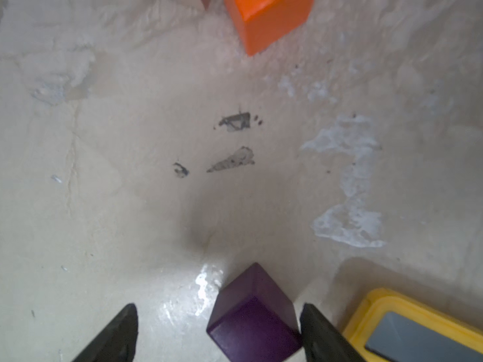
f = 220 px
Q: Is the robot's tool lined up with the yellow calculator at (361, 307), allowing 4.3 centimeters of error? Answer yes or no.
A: no
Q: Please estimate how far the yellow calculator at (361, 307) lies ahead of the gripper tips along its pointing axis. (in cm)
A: roughly 0.7 centimeters
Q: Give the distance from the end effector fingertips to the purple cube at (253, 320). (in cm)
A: roughly 1.4 centimeters
